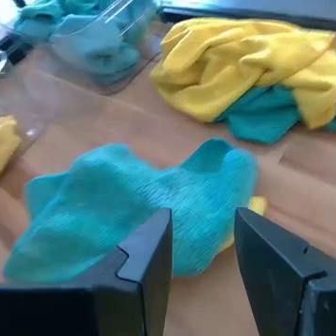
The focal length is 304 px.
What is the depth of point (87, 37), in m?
0.396
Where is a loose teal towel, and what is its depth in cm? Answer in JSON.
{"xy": [127, 202], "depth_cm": 26.1}
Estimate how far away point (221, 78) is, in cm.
34.6
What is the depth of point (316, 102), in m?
0.292
